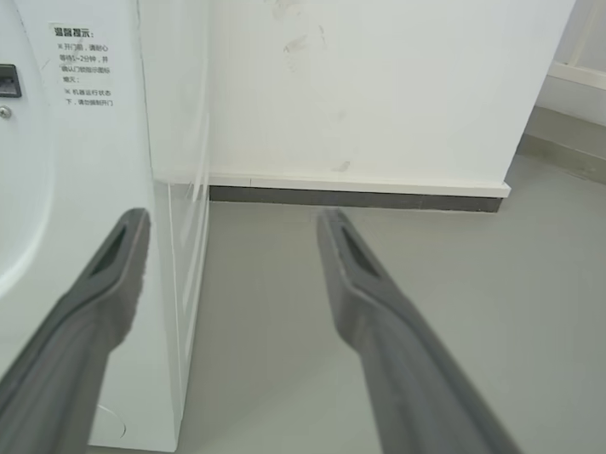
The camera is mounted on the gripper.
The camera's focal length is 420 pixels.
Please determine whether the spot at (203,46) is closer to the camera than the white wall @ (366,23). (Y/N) Y
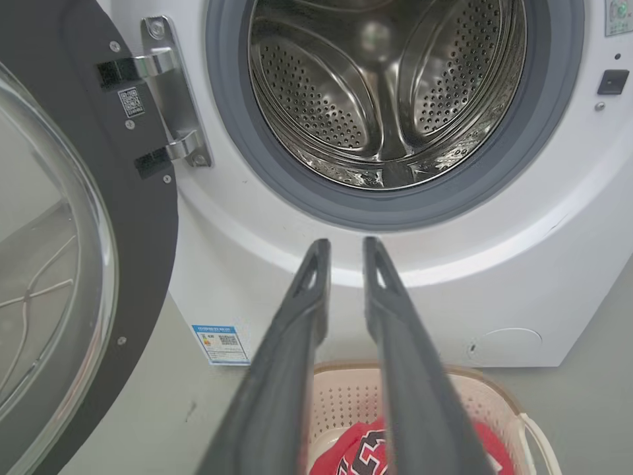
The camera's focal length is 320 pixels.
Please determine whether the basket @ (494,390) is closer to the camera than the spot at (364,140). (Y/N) Y
